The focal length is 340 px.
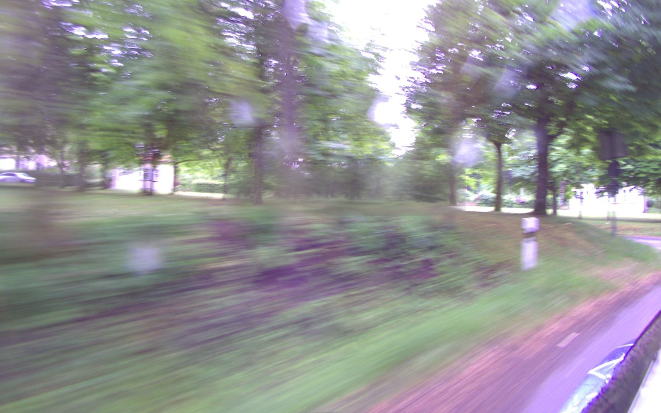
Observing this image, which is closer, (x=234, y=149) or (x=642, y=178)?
(x=234, y=149)

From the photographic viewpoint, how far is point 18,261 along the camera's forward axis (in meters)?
3.50

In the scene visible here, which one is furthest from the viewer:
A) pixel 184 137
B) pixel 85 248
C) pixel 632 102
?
pixel 184 137

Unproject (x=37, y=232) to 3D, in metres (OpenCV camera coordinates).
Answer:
(-3.06, 0.31, 3.62)

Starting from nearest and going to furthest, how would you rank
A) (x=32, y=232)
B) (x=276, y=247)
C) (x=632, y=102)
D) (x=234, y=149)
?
(x=32, y=232) < (x=276, y=247) < (x=632, y=102) < (x=234, y=149)

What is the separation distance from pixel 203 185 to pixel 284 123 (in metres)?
50.0

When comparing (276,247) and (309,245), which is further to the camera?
(309,245)

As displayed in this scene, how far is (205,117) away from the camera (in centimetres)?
497

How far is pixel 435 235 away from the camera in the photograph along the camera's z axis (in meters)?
7.53

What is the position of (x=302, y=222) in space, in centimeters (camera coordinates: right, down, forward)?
(-40, 33, 592)

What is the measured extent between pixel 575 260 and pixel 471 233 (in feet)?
7.36

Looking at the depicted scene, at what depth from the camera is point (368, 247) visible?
6413mm

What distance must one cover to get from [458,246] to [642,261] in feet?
17.6

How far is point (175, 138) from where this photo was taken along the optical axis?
22.2 m

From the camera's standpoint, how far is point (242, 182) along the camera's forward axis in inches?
193

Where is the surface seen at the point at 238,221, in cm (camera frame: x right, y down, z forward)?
(-142, 30, 556)

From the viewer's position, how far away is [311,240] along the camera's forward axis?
6017 mm

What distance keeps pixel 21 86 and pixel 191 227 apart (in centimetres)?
259

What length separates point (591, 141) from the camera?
48.4 feet

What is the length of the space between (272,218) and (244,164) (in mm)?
1275

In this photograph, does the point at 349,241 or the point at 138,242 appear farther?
the point at 349,241

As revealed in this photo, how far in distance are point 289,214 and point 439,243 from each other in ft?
11.4

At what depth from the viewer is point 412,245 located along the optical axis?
6637mm
